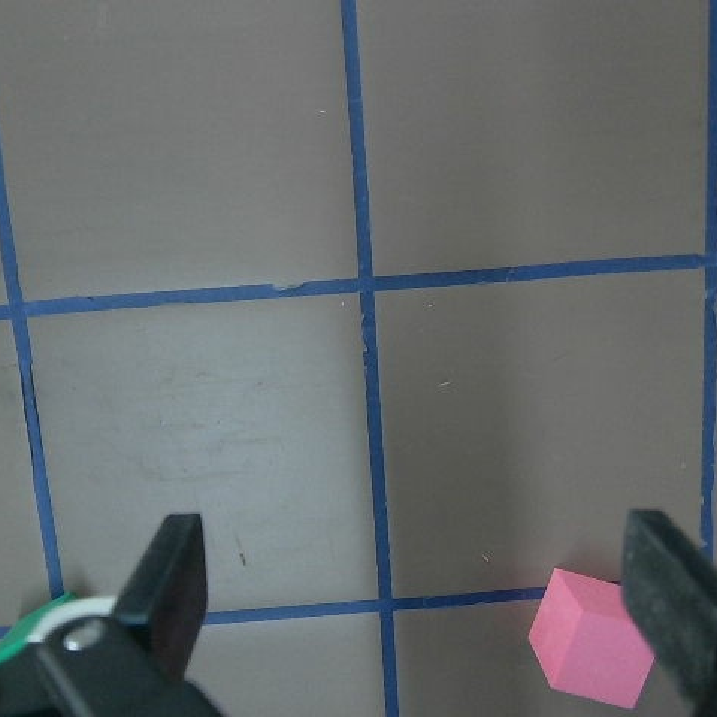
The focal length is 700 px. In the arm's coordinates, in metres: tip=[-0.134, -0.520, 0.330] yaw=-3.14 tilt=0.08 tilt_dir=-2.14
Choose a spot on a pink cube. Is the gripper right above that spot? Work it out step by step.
Pink cube: pixel (595, 656)
Going straight down, the gripper lands at: (371, 346)
Gap right in the picture ≈ 0.142 m
Gap up in the picture ≈ -0.200 m
Picture right, in the arm's axes = (cos(yaw), sin(yaw)) = (cos(-3.14), sin(-3.14)) = (-1.000, -0.002)
Picture up, in the arm's axes = (-sin(yaw), cos(yaw)) = (0.002, -1.000)
Move = gap right × picture right + gap up × picture up = 0.142 × (-1.000, -0.002) + (-0.200) × (0.002, -1.000) = (-0.142, 0.200) m
Goal = tip + move = (-0.134, -0.520) + (-0.142, 0.200) = (-0.276, -0.320) m
Length of the move = √((-0.142)² + 0.200²) = 0.245 m
Lined up (within 0.02 m)? 0.245 ≥ 0.02, so no
